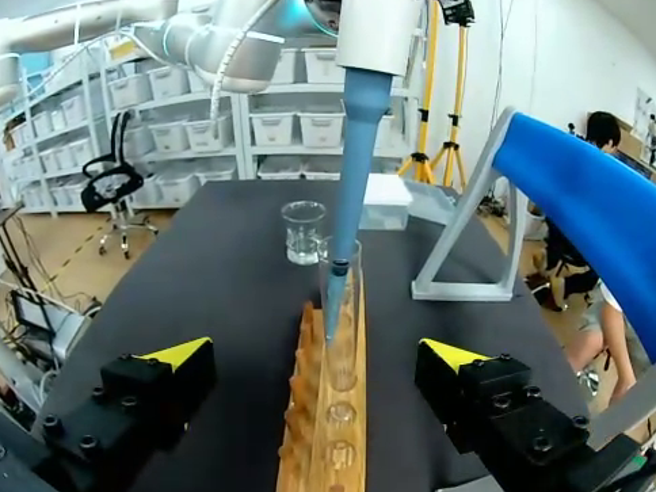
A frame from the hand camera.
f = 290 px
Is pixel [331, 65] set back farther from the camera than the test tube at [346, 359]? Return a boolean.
true
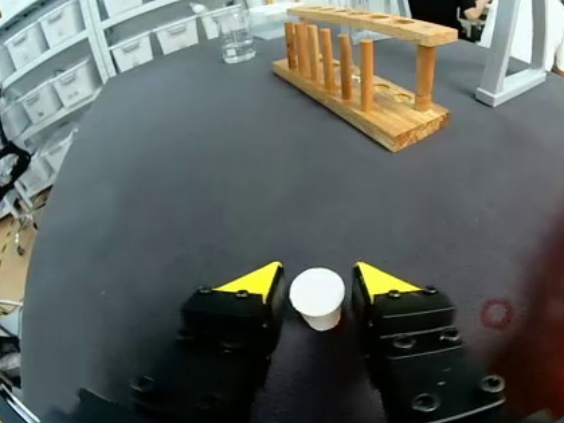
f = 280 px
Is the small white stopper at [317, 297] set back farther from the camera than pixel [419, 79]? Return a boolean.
false
